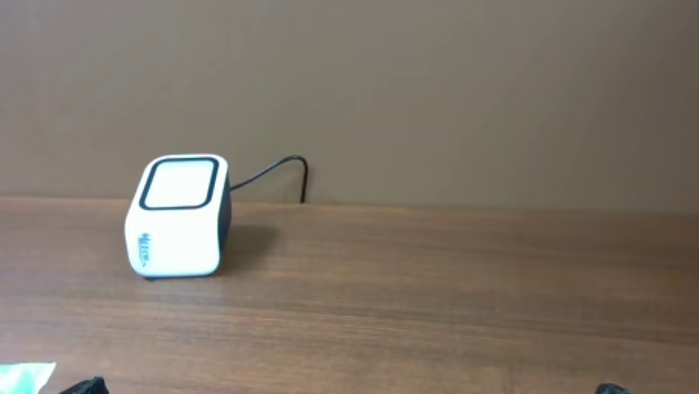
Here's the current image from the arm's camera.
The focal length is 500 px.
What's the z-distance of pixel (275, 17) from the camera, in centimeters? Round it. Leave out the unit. 56
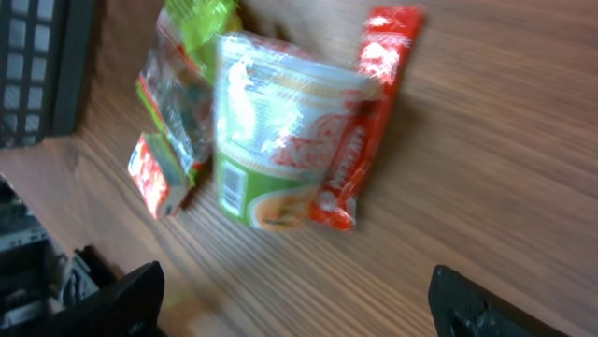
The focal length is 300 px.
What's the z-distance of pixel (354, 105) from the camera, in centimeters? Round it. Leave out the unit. 17
